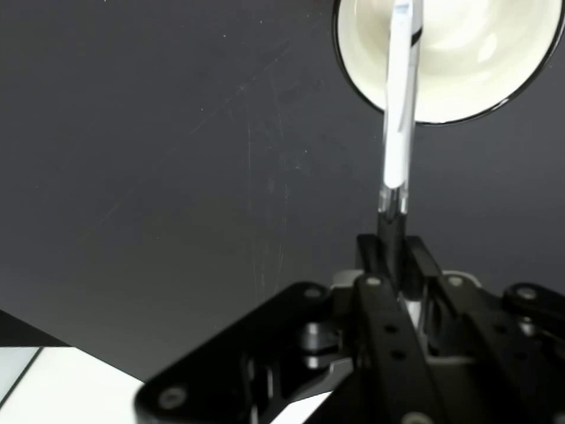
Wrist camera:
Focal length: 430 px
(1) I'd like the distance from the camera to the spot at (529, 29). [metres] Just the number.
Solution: 0.185
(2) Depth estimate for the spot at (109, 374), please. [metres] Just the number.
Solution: 1.376
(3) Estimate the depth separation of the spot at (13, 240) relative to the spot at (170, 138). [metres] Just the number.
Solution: 0.175
